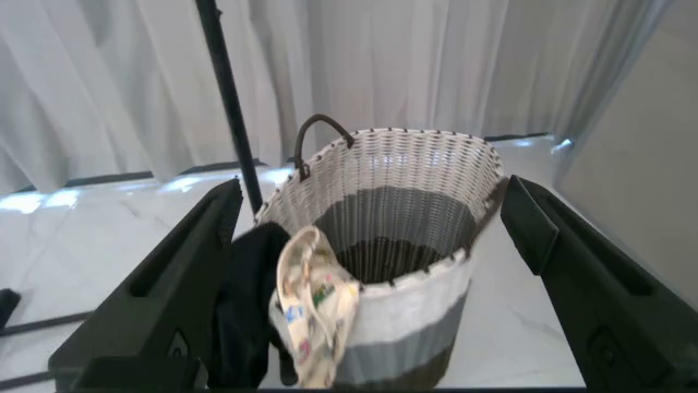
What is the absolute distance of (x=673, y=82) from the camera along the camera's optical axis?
87.5cm

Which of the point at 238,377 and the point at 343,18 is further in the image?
the point at 343,18

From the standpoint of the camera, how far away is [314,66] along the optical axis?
112.9 cm

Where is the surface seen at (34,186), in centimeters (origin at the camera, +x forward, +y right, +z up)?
(126.8, -113.5, 4.1)

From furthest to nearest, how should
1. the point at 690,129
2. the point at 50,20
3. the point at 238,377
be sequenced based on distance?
1. the point at 50,20
2. the point at 690,129
3. the point at 238,377

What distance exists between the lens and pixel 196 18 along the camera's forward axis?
108.6cm

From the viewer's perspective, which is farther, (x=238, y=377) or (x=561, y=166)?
(x=561, y=166)

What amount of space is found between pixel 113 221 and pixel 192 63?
1.930 ft

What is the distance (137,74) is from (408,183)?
3.149 ft

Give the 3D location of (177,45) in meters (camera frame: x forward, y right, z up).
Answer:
(1.128, -0.544, 0.490)

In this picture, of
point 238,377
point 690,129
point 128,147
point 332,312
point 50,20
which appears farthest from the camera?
point 128,147

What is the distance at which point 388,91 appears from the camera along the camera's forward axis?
4.279 feet

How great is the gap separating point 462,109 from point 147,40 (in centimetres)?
111.7

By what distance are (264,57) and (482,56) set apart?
74.6 centimetres

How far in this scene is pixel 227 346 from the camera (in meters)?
0.444

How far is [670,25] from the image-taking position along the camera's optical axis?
87.0cm

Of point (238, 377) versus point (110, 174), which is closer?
point (238, 377)

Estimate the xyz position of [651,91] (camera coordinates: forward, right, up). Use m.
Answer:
(0.926, 0.816, 0.283)

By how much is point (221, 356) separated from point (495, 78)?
127.8 cm

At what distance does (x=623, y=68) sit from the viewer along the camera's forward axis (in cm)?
100.2

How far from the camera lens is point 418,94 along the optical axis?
1.318m

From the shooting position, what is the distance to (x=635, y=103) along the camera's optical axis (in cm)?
96.8

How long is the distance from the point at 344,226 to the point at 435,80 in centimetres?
73.6
